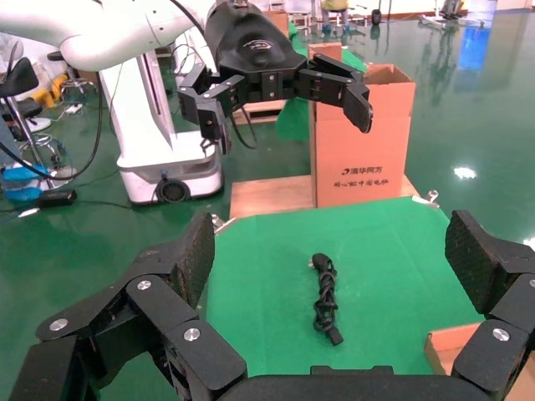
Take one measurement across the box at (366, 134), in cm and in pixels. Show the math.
Actual size ≈ 40.4 cm
Edges: (310, 136), (407, 134)
Size in the image = sqrt((407 - 310)^2 + (136 - 134)^2) = 97 px
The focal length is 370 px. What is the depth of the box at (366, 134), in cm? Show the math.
Depth = focal length * actual size / size in the image = 370 * 40.4 / 97 = 154.1 cm
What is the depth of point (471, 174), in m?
2.252
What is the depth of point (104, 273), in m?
1.778
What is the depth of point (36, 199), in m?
2.305
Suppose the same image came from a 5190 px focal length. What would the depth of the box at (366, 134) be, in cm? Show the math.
Depth = focal length * actual size / size in the image = 5190 * 40.4 / 97 = 2161.6 cm
